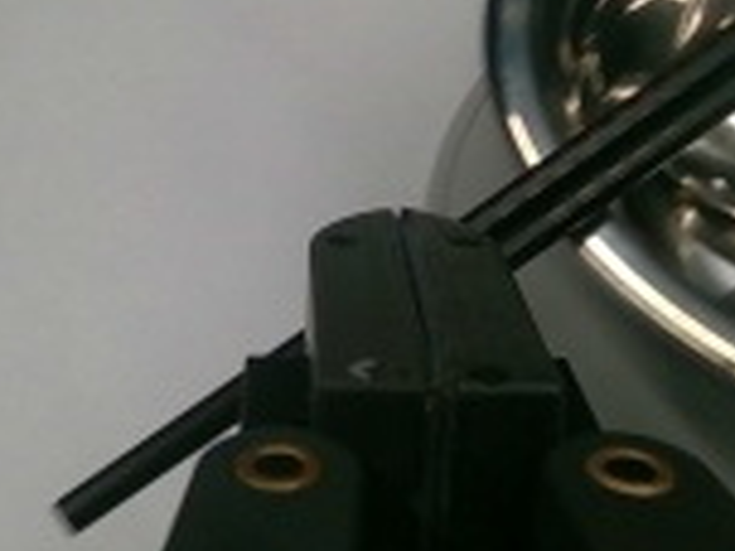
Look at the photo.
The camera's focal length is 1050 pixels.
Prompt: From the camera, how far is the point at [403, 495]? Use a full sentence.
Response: The camera sees the point at [403, 495] at a depth of 3.1 inches.

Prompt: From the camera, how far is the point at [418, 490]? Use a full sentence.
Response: The camera sees the point at [418, 490] at a depth of 3.1 inches.

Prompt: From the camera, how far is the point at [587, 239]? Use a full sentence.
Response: The camera sees the point at [587, 239] at a depth of 5.4 inches.

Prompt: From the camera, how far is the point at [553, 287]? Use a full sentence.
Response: The camera sees the point at [553, 287] at a depth of 7.4 inches.

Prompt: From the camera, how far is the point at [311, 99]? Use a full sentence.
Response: The camera sees the point at [311, 99] at a depth of 8.8 inches.

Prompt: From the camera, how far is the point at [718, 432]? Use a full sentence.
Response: The camera sees the point at [718, 432] at a depth of 6.8 inches.

